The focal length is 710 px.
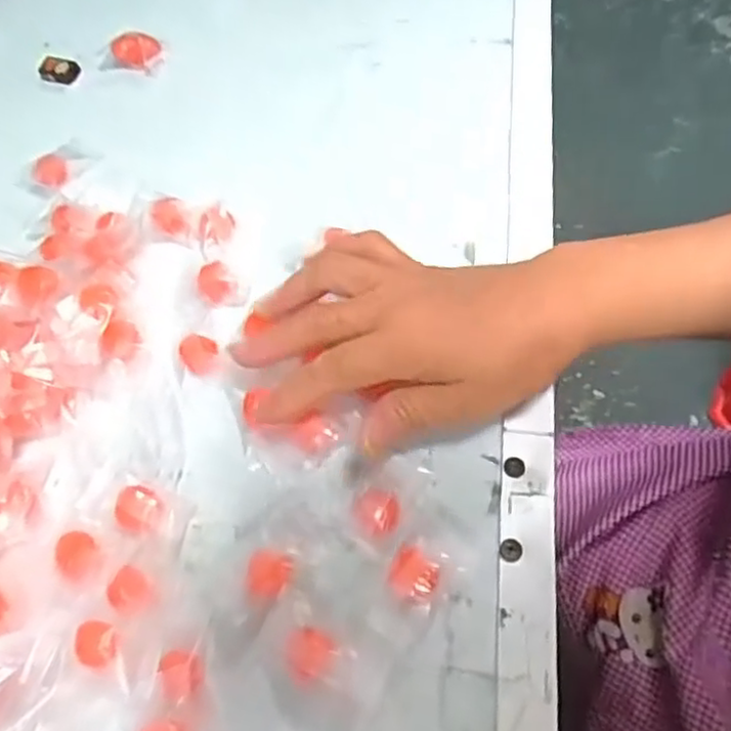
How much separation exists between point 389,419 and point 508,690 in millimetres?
122

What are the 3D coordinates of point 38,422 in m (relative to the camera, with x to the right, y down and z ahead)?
(-0.167, 0.029, 0.362)

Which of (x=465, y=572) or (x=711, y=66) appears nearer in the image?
(x=465, y=572)

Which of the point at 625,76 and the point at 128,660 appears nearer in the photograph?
the point at 128,660

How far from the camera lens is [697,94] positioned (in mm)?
1370

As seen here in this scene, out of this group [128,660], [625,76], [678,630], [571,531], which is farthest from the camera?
[625,76]

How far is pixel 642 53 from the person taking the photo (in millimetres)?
1433

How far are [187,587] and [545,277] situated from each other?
0.708 ft

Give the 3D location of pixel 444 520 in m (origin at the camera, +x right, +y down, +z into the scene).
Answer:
(0.037, 0.071, 0.326)

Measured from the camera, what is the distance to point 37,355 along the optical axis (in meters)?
0.35

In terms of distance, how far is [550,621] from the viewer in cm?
29.9

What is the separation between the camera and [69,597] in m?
0.32

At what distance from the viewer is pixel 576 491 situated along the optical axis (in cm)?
39.6

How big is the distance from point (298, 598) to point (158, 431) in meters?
0.12

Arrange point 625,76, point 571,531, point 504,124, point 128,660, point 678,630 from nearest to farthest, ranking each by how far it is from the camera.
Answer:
point 128,660
point 678,630
point 571,531
point 504,124
point 625,76

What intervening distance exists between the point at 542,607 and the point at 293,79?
1.214ft

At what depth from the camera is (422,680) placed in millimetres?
299

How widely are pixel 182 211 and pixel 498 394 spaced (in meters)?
0.23

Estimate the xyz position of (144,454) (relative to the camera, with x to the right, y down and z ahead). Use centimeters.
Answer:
(-11.2, 4.5, 36.0)

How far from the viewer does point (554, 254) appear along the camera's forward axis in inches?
13.15

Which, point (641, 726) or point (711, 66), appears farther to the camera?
point (711, 66)

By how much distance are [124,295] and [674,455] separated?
31.4 cm

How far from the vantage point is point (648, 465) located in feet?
1.27
